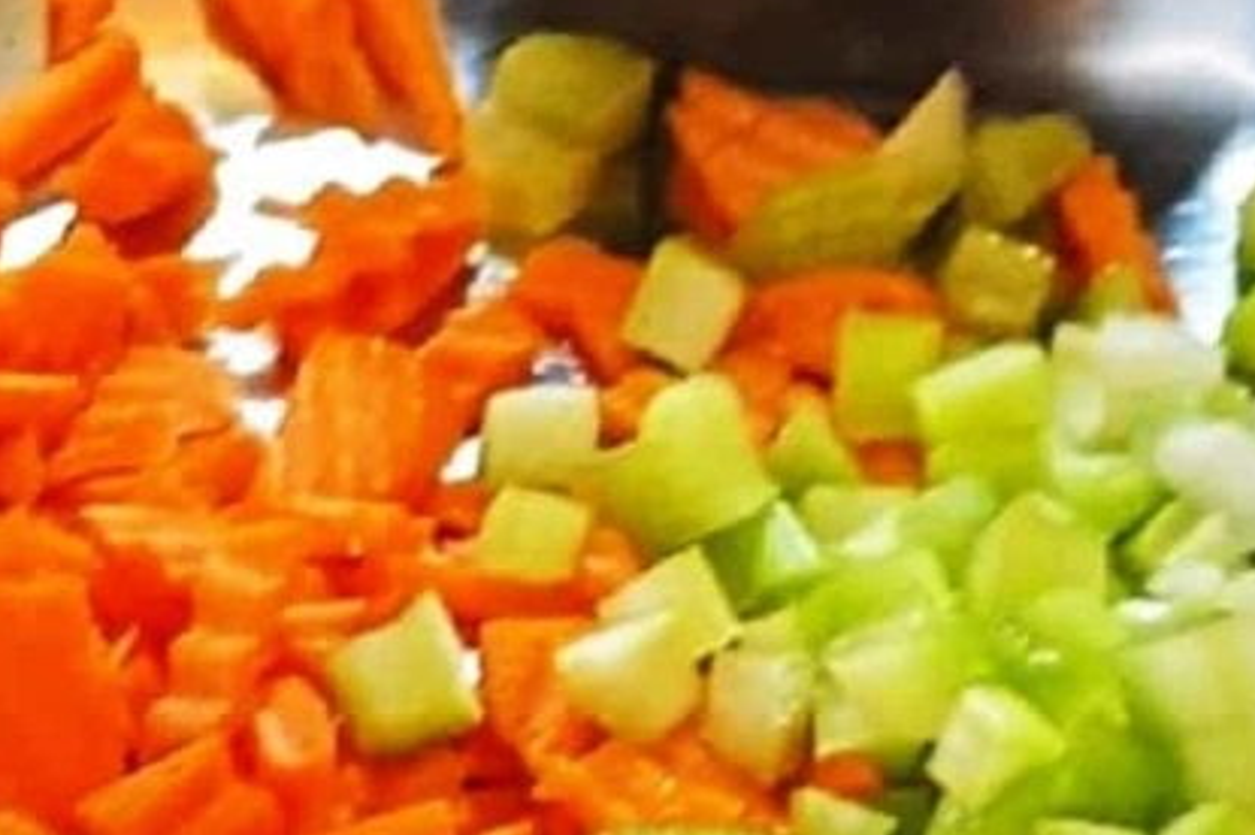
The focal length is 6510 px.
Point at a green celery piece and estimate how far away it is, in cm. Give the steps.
Location: (866, 198)
Opposite edges: (748, 270), (969, 125)
Size in pixels = √((969 − 748)² + (270 − 125)²) = 264 px
Actual size ≈ 1.8 cm
Depth = focal length × actual size / size in pixels = 6510 × 1.8 / 264 = 44.4 cm
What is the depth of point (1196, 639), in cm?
41.5
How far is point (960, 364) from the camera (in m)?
0.44
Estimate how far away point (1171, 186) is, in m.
0.46
